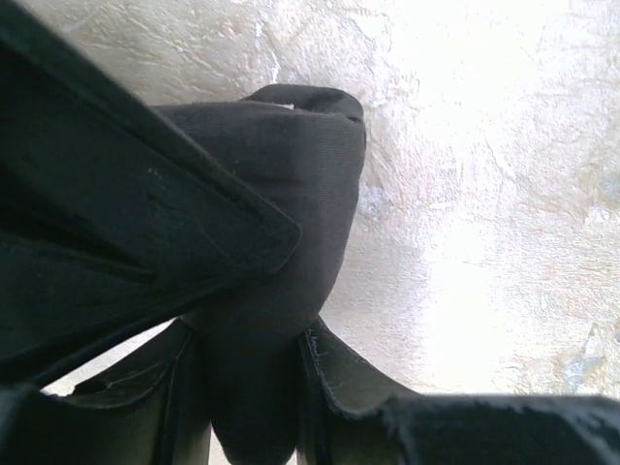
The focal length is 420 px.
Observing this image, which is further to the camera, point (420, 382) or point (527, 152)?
point (420, 382)

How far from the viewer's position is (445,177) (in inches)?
5.63

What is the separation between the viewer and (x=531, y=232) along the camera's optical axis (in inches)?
5.84

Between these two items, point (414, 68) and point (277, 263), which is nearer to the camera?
point (277, 263)

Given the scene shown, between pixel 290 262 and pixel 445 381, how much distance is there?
9.9 centimetres

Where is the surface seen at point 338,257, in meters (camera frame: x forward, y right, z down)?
(0.110, 0.007, 0.006)

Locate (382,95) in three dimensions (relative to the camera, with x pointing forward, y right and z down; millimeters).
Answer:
(136, 23, -44)

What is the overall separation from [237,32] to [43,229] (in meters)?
0.096

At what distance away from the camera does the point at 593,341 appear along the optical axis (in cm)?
16.0

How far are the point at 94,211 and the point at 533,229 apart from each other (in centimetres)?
13.9

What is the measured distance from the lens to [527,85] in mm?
136

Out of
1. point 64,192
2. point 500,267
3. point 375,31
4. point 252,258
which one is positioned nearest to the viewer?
point 64,192

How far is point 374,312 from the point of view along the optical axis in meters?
0.156

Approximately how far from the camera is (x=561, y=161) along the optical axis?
0.142m

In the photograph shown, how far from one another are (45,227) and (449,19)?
126 millimetres

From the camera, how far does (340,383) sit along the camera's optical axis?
0.074 metres

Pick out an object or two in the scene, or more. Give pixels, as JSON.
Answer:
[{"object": "underwear", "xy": [293, 213]}]

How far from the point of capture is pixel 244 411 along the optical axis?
0.107m
